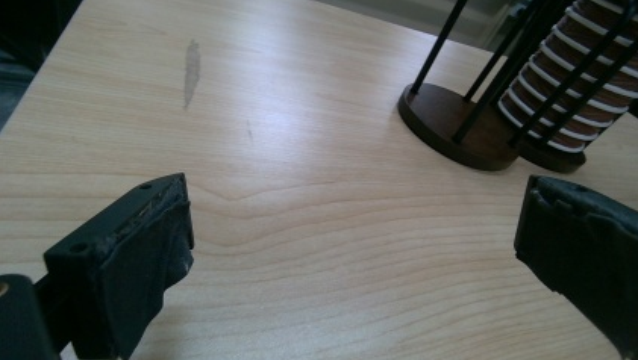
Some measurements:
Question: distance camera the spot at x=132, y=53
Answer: ~21.0 centimetres

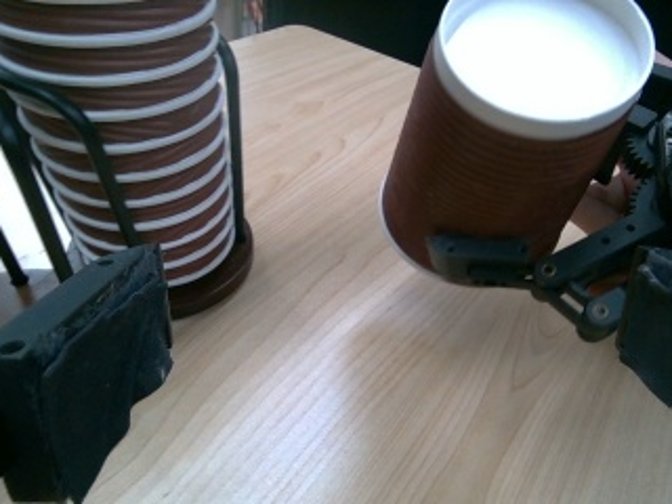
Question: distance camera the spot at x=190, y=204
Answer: ~22.2 centimetres

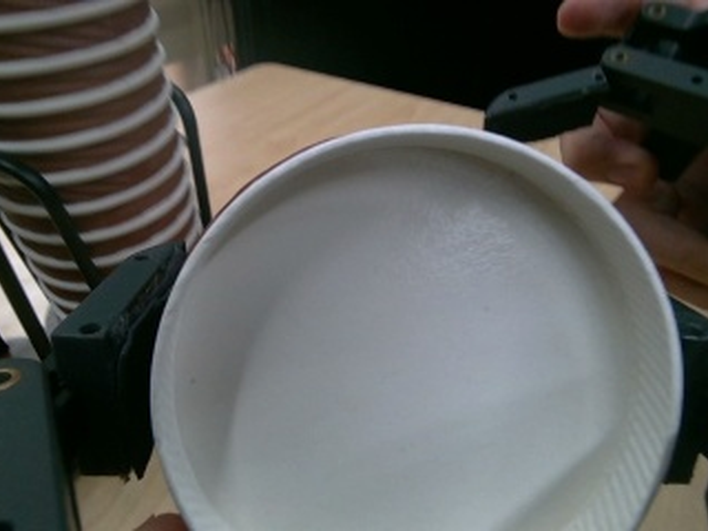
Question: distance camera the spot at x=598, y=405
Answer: ~7.8 centimetres

